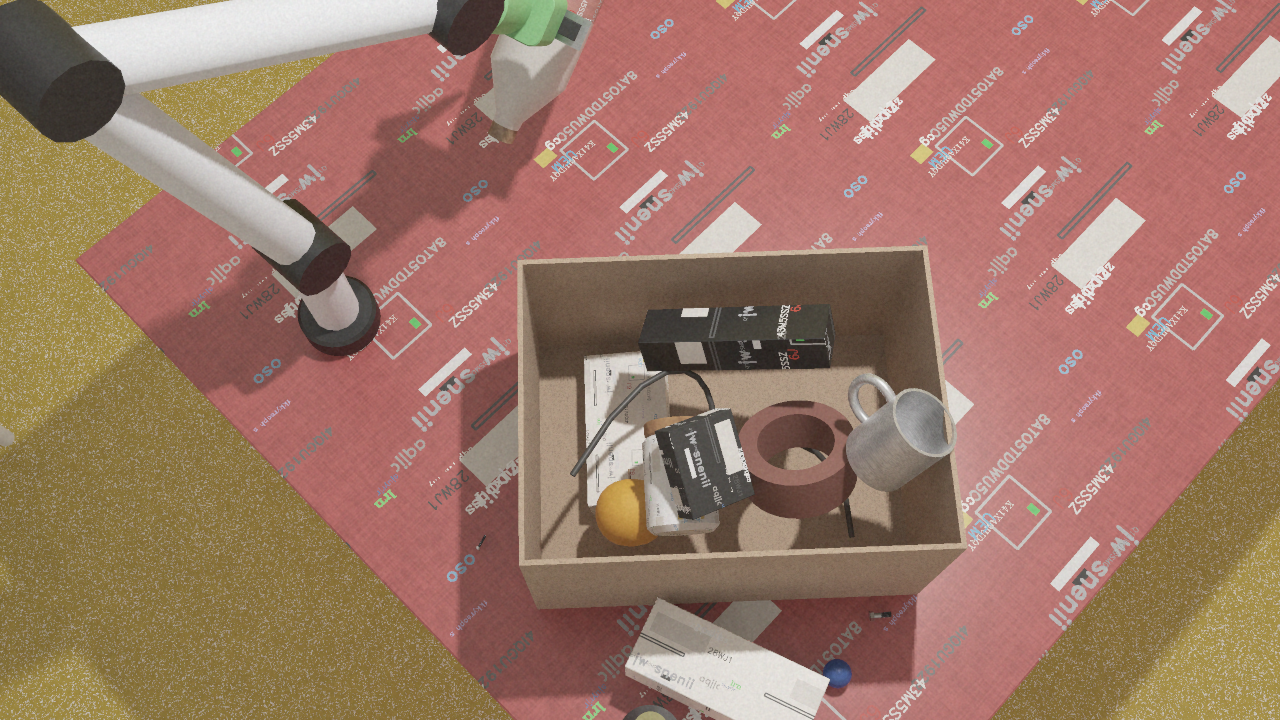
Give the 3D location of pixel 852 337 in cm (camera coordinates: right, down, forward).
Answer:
(24.1, -2.5, 144.2)

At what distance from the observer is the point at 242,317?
4.770 feet

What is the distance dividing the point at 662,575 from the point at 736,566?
7.3 cm

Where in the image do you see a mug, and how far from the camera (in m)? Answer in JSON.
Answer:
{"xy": [885, 441], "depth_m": 1.157}

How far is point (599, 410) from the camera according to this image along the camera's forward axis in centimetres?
136.9

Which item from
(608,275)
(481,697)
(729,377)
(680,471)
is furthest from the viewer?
(481,697)

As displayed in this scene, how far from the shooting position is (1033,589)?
134.2cm

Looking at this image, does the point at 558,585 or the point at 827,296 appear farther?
the point at 827,296

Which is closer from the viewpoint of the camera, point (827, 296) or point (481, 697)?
point (827, 296)

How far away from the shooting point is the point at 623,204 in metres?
1.506

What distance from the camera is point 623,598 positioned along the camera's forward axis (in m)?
1.296

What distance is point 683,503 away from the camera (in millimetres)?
1189

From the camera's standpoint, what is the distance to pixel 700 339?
123.2cm

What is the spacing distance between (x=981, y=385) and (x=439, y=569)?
630 millimetres

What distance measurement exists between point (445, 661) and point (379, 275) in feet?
2.833

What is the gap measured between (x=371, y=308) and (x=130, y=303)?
0.945 ft

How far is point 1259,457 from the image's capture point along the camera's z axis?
87.56 inches

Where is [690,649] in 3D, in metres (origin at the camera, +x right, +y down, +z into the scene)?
(0.050, 0.285, 1.252)
